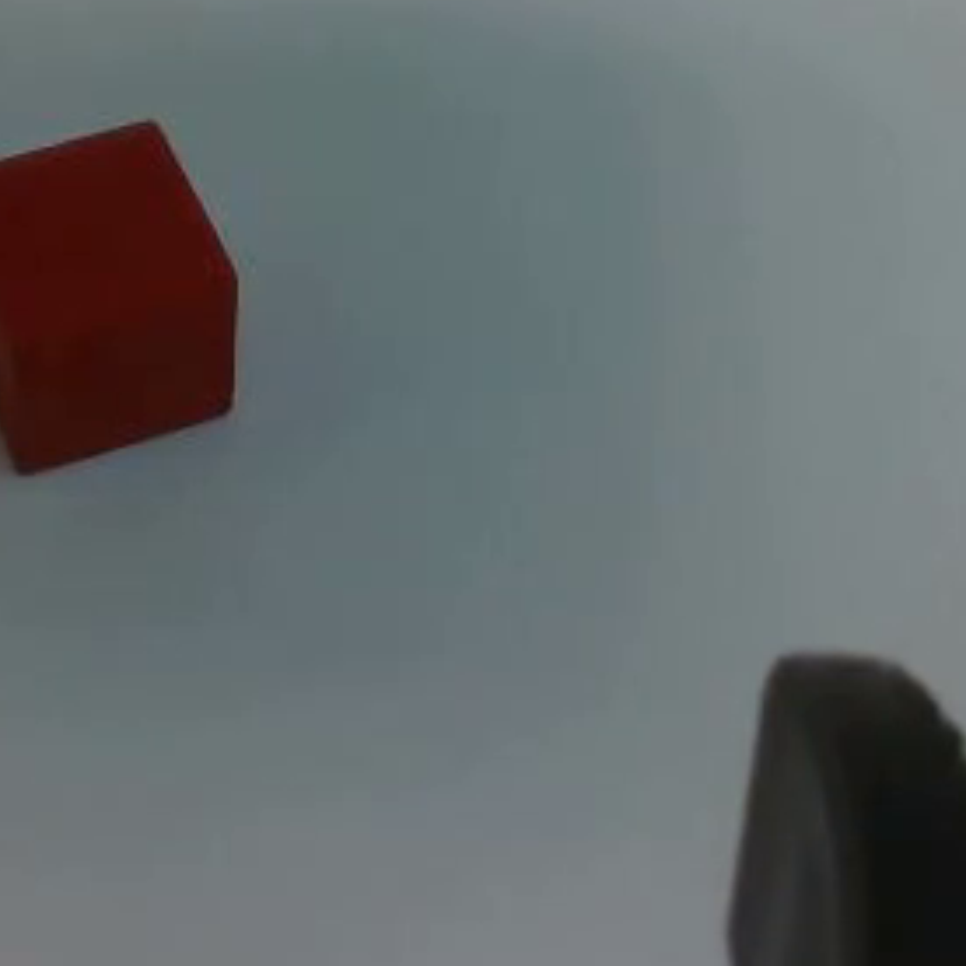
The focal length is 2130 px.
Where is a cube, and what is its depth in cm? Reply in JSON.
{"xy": [92, 292], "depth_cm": 43.2}
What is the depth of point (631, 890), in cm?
39.9
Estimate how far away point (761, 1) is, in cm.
56.4
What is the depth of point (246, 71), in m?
0.546
